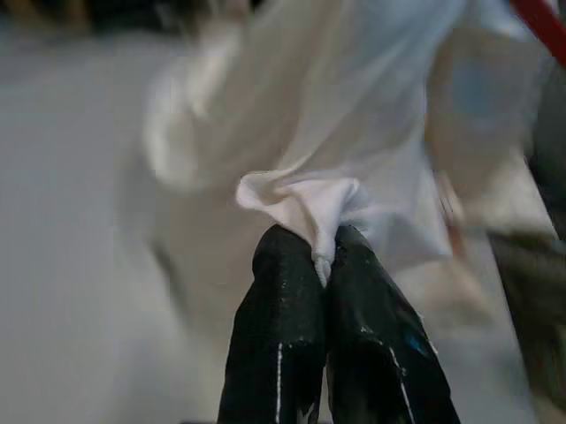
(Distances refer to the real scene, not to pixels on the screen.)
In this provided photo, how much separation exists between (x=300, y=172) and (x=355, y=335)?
59mm

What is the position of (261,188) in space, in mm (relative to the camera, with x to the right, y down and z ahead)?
(-6, -6, 99)

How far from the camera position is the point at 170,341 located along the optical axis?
20.9 centimetres

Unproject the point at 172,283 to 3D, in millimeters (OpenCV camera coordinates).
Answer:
(-74, 48, 236)

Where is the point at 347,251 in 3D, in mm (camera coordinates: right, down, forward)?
(13, 8, 72)

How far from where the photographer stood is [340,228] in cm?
8.2

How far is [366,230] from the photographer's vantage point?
0.334ft

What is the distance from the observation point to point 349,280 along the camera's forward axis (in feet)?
0.213

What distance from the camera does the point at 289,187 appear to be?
0.092 metres

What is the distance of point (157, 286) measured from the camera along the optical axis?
237 millimetres

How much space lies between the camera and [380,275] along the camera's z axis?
6.7cm

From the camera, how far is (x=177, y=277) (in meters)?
0.238

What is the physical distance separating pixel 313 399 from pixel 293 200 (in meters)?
0.044

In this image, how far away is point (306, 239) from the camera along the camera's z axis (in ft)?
0.248
